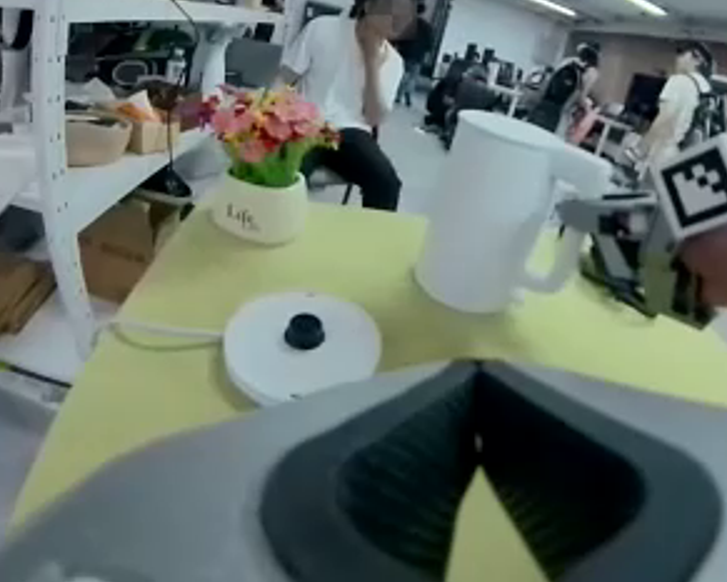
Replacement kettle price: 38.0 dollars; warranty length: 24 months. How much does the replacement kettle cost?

38.0 dollars

Determine whether point (370,176) or point (226,276) is closer to the camera.

Point (226,276)

distance from camera to point (181,13)? (Unit: cm)

71.9 centimeters

Relative to the camera, is point (678,163) nearer than point (213,335)?

Yep

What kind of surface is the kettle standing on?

It is standing on a yellow-green tabletop.

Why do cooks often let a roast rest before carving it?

Resting helps the meat hold on to its juices when it is cut.

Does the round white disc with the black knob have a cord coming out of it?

Yes, a white cord runs out from its left side.

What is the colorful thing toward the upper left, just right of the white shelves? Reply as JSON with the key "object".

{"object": "flowers in a white pot"}

Under 20 centimeters from the camera, the kettle near (483,206)?

Nope

